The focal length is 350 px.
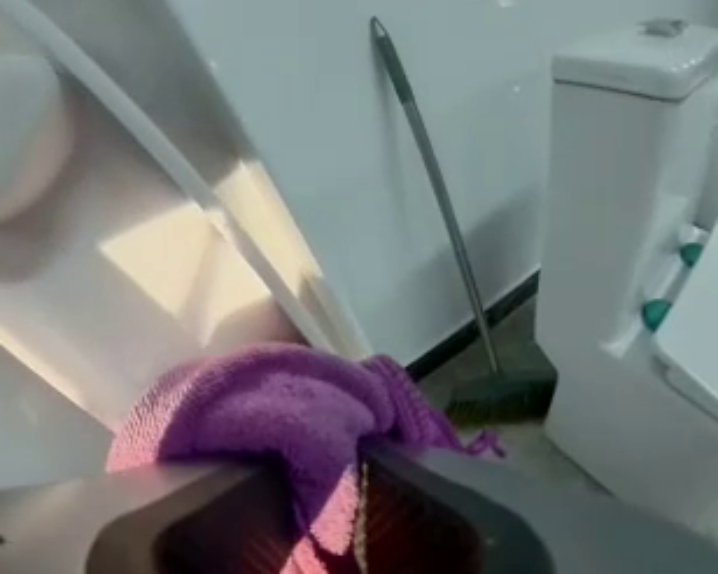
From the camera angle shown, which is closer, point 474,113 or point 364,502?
point 364,502

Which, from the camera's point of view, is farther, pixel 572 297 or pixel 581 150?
pixel 572 297

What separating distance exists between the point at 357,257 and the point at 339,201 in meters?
0.114

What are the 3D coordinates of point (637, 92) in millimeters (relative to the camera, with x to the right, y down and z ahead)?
(248, -163, 242)

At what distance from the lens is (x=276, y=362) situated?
0.319ft

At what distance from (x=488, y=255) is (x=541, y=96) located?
37.0 centimetres

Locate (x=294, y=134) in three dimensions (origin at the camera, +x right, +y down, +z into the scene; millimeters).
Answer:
(-86, -209, 450)

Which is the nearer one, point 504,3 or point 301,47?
point 301,47

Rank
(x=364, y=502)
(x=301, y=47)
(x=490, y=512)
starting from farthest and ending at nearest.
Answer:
(x=301, y=47)
(x=364, y=502)
(x=490, y=512)

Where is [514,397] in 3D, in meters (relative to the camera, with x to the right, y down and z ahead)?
(0.345, 0.247, 0.751)

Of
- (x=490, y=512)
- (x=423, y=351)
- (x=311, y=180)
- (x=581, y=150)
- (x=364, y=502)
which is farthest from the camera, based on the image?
(x=423, y=351)

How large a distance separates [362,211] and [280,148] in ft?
0.579

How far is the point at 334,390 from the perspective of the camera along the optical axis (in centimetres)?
9.9

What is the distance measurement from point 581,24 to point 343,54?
63.1cm

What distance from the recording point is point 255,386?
9.5cm

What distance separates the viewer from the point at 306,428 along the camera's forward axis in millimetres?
92

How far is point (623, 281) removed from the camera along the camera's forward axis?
0.365 m

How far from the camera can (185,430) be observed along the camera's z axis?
0.088 m

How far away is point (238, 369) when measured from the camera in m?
0.095

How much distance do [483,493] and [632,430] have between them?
56.6 cm

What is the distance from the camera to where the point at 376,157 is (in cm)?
53.3

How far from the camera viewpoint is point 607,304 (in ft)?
1.310

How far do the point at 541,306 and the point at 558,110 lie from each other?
288 mm
